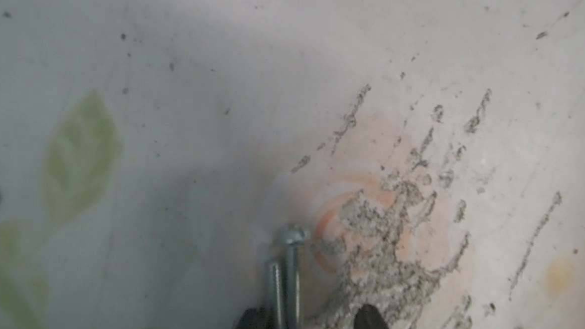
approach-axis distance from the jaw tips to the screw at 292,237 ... 1.1 centimetres
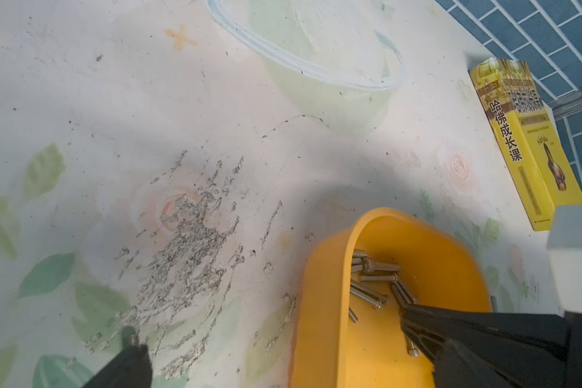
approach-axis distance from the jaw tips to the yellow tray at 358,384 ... 8.5 centimetres
